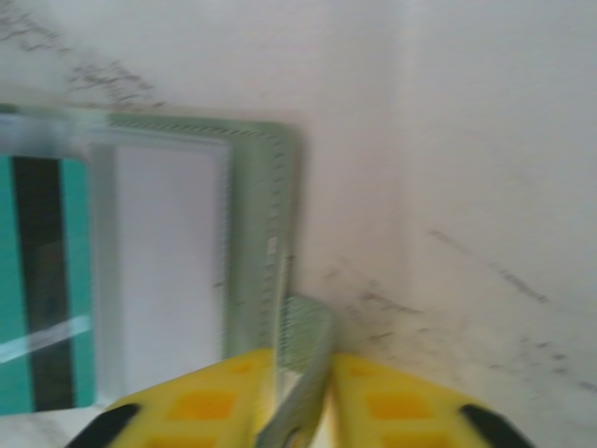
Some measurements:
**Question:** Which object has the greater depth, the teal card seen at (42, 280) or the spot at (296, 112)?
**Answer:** teal card seen at (42, 280)

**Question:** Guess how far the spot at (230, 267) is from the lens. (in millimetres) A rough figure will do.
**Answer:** 93

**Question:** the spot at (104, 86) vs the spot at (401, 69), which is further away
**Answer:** spot at (104, 86)

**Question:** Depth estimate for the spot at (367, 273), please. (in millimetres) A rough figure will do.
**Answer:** 84

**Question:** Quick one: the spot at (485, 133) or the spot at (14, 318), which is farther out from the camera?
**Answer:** spot at (14, 318)

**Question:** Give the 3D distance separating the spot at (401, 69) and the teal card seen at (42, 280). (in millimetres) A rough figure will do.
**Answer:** 119

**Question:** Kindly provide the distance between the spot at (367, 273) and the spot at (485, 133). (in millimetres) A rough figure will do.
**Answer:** 38

